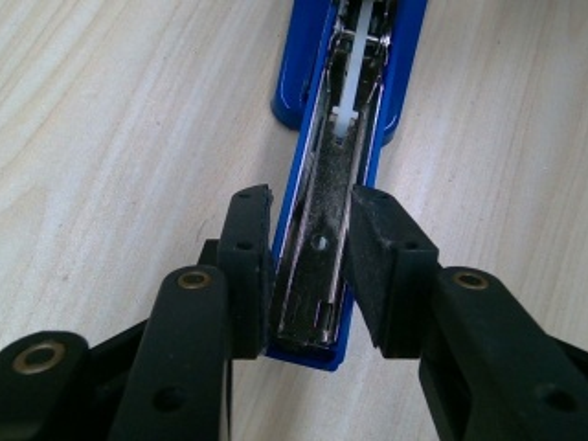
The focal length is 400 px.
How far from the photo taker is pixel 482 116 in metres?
0.168

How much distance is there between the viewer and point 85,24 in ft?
0.515

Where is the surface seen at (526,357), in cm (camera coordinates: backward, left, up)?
(-5.8, -3.3, -2.0)

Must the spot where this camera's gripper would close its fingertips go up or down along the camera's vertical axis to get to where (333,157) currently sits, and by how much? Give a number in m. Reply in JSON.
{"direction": "up", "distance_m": 0.024}

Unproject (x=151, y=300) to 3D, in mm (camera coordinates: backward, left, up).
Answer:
(-134, 49, -27)

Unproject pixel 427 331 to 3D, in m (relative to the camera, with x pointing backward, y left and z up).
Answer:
(-0.080, -0.027, -0.022)

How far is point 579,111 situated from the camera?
17.5 cm

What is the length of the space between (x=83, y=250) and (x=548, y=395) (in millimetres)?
136

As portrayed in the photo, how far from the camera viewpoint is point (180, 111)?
15.3 cm

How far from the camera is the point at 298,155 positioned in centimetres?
11.5

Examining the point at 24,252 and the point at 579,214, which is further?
the point at 579,214

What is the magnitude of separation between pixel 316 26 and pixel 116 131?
0.088m

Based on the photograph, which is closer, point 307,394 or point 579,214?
point 307,394

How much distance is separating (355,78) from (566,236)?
106 mm

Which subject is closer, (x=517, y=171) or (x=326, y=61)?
(x=326, y=61)

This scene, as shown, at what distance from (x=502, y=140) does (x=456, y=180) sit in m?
0.029

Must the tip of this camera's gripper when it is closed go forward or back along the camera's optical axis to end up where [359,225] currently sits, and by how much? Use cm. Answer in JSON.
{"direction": "back", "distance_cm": 1.9}

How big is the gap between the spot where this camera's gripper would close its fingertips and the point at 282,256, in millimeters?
15

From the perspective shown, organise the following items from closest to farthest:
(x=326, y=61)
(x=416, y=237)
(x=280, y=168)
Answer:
(x=416, y=237)
(x=326, y=61)
(x=280, y=168)

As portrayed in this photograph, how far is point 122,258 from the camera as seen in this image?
137mm

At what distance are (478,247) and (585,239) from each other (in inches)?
1.79

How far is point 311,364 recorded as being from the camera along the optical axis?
0.101 metres

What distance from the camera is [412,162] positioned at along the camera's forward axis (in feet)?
0.520

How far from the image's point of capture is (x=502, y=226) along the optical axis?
156 millimetres

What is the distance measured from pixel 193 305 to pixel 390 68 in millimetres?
106

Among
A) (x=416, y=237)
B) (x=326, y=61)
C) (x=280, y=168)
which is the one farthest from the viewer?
(x=280, y=168)

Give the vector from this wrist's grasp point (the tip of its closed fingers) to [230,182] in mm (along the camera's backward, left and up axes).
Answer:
(-35, 31, 21)
